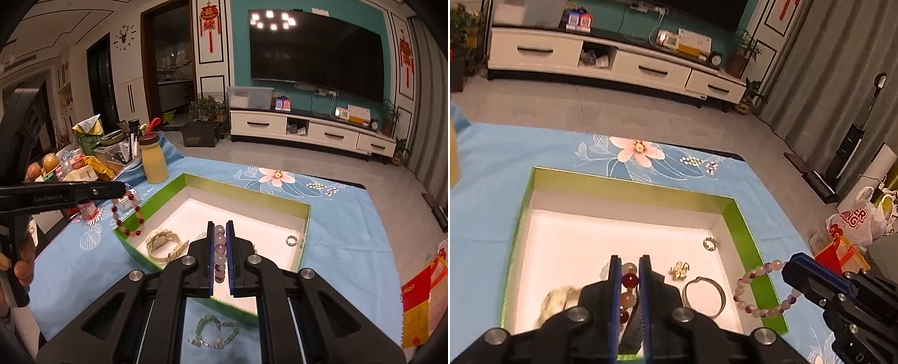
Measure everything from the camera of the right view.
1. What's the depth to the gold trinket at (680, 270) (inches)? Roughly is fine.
approx. 13in
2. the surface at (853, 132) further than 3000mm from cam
no
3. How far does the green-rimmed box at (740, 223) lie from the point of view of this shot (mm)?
approx. 358mm
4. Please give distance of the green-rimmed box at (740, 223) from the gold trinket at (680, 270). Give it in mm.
approx. 105mm
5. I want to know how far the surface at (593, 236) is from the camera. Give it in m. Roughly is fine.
approx. 0.32m
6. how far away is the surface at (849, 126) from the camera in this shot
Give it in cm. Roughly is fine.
approx. 194cm
